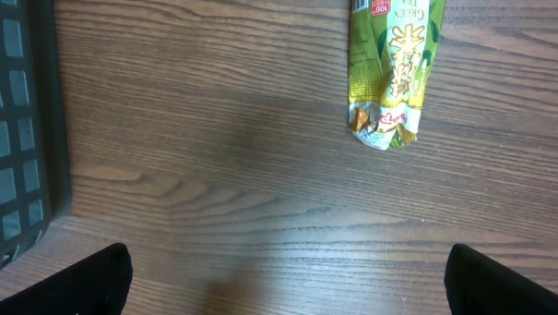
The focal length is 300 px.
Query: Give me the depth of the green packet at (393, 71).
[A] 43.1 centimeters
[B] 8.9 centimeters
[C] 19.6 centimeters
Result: C
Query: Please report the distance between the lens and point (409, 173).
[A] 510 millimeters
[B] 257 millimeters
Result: B
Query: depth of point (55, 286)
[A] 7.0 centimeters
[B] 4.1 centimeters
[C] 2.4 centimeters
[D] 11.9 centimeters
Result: A
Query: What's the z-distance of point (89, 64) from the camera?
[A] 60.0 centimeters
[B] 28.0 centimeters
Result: B
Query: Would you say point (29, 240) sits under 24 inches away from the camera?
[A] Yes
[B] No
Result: A
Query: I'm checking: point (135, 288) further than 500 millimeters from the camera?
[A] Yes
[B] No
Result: B
